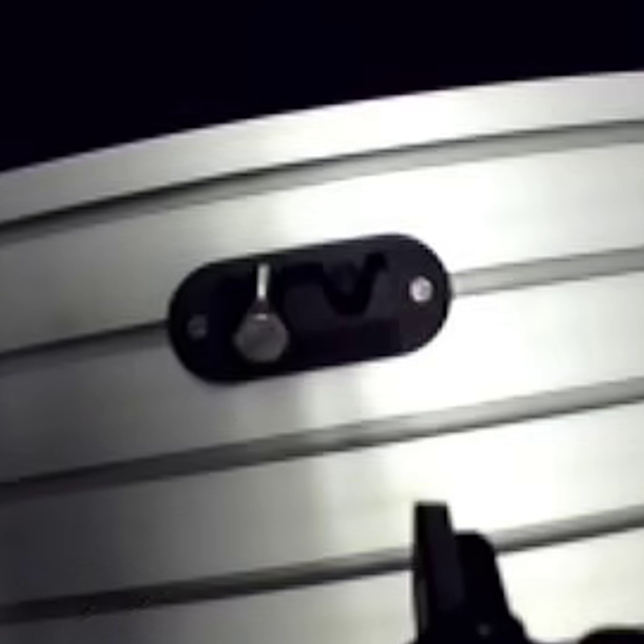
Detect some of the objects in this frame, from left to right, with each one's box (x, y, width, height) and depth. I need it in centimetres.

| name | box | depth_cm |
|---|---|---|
| black oval plate | [166, 235, 288, 148] | 32.4 |
| silver metal bolt | [233, 264, 57, 100] | 28.8 |

